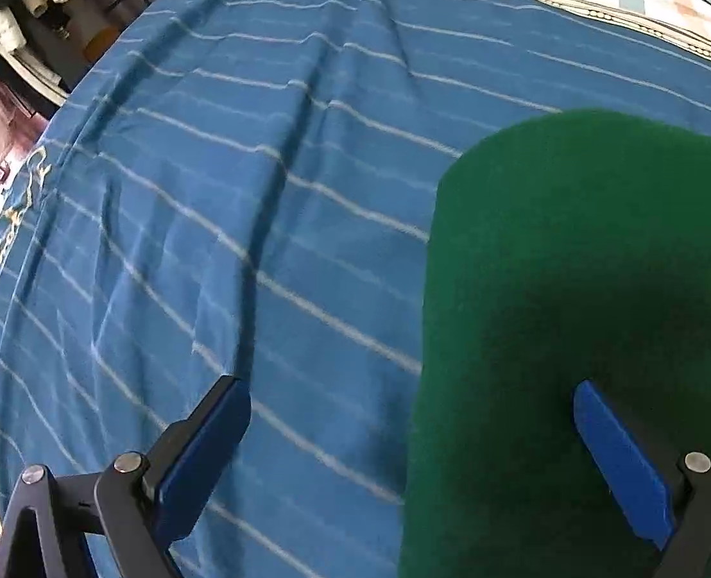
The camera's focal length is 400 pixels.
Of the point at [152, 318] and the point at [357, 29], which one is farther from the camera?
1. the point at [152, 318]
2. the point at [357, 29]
2.
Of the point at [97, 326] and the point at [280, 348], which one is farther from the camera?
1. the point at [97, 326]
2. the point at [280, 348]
1.
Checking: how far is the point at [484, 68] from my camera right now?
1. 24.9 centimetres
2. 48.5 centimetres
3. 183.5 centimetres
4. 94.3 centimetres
1.
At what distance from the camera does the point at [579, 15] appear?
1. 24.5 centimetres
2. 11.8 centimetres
1.
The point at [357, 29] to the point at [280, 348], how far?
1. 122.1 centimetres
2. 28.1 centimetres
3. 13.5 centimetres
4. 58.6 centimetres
2.
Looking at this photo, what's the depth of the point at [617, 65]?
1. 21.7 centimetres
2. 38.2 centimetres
1.
